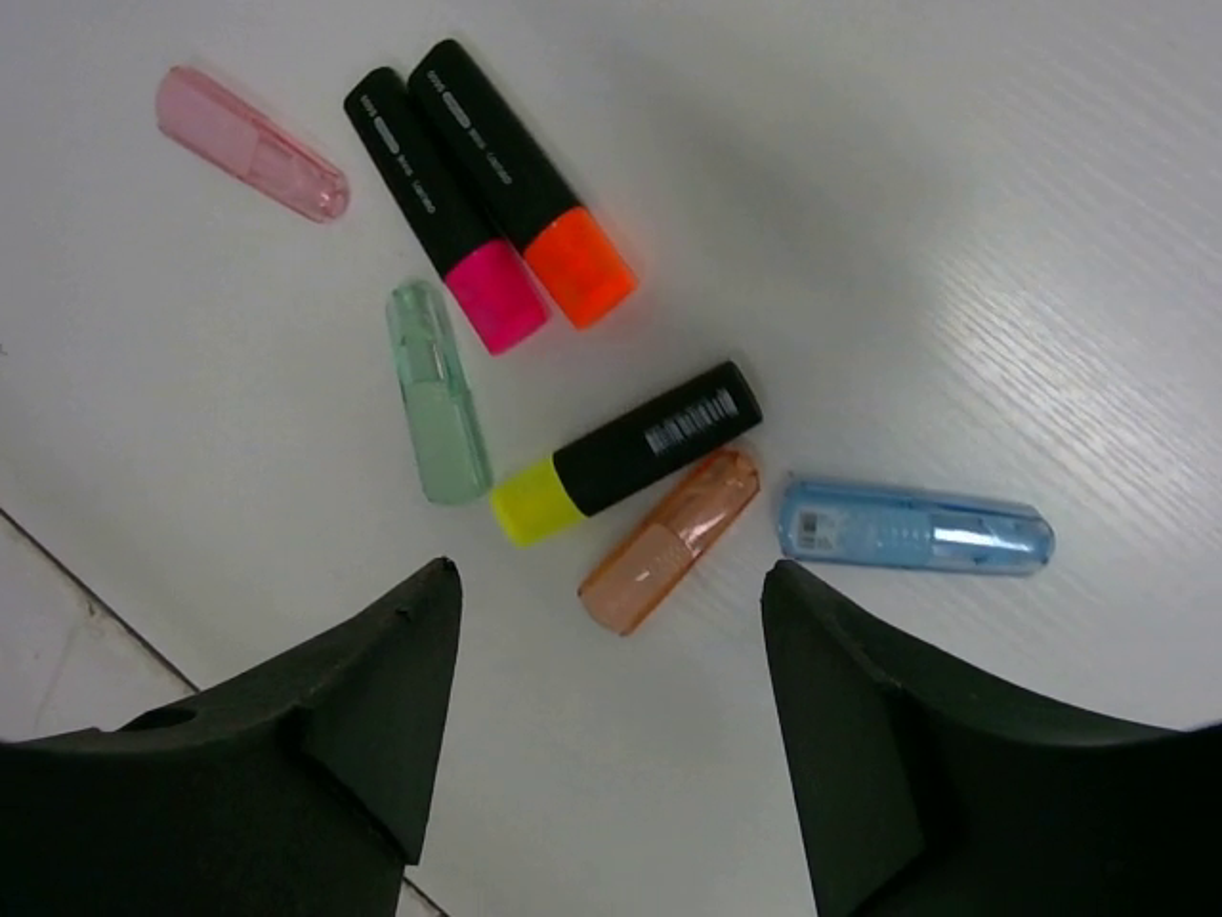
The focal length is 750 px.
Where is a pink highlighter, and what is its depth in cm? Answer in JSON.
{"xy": [201, 115], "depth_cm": 28.1}
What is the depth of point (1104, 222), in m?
0.213
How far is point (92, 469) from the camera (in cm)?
36.3
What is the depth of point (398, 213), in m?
0.279
